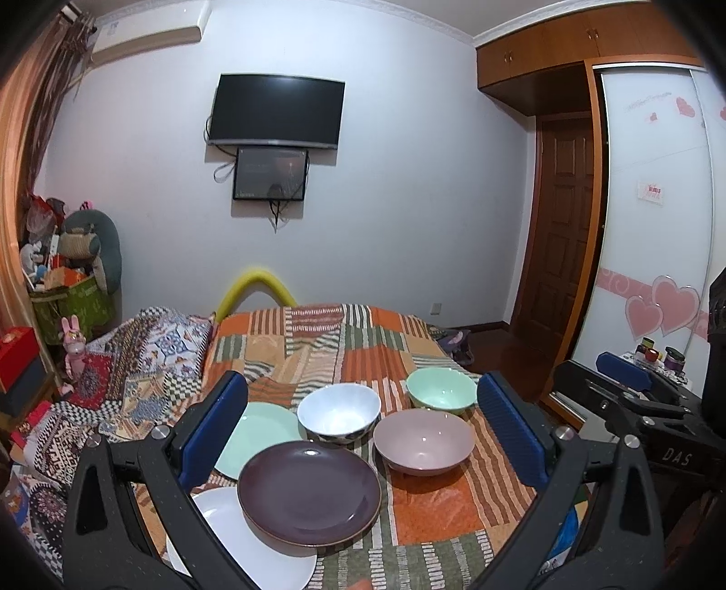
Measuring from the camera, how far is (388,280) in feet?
6.048

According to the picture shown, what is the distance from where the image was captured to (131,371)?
56.8 cm

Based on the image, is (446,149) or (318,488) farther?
(446,149)

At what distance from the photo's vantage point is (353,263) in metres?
1.719

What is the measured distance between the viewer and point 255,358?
2.376 ft

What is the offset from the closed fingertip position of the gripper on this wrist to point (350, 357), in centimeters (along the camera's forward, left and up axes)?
(59.7, 3.5, -13.4)

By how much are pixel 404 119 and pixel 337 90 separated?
0.483 m

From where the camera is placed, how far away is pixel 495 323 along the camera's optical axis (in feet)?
7.794

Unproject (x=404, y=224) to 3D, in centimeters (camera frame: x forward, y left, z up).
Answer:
(175.7, -26.0, 44.7)

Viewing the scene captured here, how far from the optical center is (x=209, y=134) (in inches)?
44.37

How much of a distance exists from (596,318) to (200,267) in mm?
2156

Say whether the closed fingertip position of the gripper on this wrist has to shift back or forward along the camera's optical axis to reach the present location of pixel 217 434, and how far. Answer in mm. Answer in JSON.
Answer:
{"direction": "back", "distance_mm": 52}

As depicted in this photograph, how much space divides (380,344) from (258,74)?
1.511 metres

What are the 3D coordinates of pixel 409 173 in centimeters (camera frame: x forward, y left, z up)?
(165.7, -29.3, 77.1)

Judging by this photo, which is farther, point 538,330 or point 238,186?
point 538,330

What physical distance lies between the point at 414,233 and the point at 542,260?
3.781 feet

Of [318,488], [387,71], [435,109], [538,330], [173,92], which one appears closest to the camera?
[318,488]

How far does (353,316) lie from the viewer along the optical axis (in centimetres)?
91.7

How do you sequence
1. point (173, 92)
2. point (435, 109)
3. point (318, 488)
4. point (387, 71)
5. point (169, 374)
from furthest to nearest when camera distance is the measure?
1. point (435, 109)
2. point (387, 71)
3. point (173, 92)
4. point (169, 374)
5. point (318, 488)

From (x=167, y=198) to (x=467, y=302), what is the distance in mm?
2247

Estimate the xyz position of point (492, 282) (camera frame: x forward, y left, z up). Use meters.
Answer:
(2.218, -1.099, 0.091)

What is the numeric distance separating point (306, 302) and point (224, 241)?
0.615 m

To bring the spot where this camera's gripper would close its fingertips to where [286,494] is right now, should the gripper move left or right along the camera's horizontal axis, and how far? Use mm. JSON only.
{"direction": "left", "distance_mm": 103}

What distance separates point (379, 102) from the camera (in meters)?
1.439

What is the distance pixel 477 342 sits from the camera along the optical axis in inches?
84.00

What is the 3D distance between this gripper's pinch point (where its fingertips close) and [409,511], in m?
0.308

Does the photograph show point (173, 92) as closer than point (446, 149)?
Yes
